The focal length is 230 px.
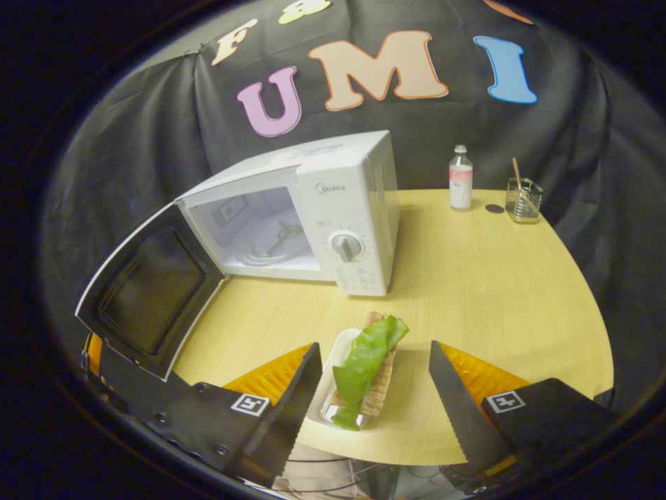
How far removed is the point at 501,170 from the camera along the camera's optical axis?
0.483 meters

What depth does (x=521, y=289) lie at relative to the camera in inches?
10.20

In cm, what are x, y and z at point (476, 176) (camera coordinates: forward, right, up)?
(53.8, 42.4, 26.1)

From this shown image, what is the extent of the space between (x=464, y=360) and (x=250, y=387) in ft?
0.387

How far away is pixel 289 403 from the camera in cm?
7.8

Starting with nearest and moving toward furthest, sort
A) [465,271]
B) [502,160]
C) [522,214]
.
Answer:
[465,271] → [522,214] → [502,160]

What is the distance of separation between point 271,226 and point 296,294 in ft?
0.809

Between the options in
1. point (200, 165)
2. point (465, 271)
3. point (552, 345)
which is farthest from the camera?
point (200, 165)

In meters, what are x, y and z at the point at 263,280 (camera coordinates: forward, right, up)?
(0.473, -0.155, -0.074)

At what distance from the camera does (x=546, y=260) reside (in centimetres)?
28.1

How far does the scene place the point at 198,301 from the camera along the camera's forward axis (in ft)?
1.431

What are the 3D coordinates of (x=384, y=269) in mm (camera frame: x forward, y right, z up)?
(327, 77, -33)

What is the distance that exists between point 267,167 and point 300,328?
11.07 inches

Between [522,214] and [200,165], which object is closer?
[522,214]

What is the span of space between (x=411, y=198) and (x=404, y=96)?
352mm

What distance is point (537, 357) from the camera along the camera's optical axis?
0.531 ft

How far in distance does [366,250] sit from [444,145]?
483 millimetres

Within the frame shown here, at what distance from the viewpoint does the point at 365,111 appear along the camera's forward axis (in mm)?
525

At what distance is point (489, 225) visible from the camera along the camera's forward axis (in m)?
0.417

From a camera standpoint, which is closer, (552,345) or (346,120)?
(552,345)

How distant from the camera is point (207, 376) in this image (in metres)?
0.298

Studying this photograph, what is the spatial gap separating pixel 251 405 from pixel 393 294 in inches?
12.23

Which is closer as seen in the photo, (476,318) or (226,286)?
(476,318)
